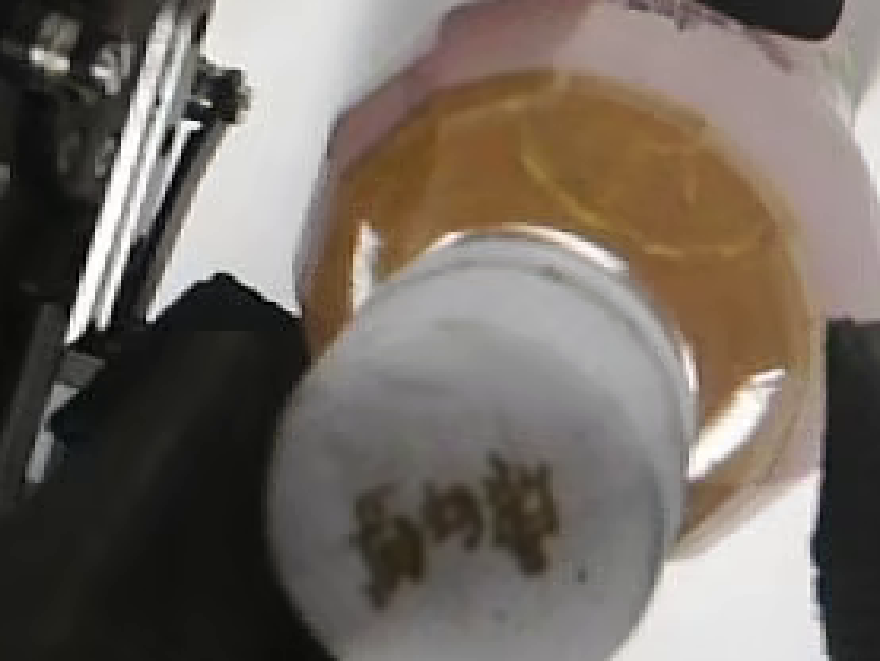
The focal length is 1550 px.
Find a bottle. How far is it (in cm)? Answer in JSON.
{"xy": [598, 138], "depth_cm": 15.1}
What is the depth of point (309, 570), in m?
0.11
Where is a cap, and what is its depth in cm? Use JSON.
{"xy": [478, 462], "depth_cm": 10.9}
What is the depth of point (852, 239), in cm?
16.0
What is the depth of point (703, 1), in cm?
17.7
